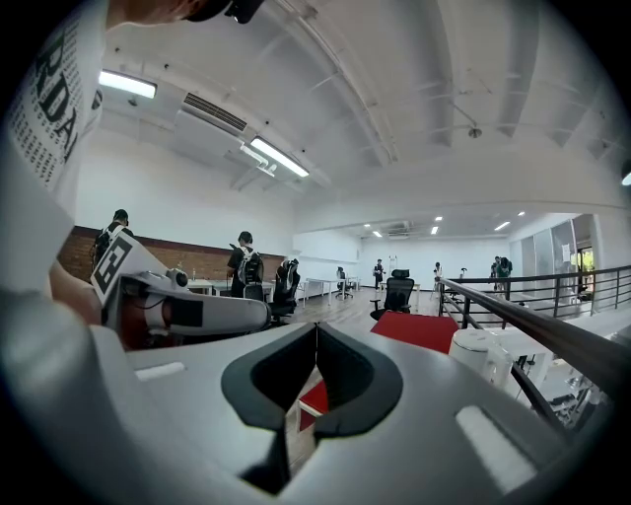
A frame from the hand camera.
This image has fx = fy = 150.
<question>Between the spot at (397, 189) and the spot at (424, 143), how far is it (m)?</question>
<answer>1.060 m</answer>
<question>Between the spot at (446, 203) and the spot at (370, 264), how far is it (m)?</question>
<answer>3.580 m</answer>
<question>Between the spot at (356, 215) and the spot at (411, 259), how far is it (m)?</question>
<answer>3.557 m</answer>
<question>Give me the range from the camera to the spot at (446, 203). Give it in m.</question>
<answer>1.985 m</answer>
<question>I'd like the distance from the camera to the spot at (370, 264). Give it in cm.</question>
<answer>530.7 cm</answer>
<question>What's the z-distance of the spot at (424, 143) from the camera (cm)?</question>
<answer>203.2 cm</answer>
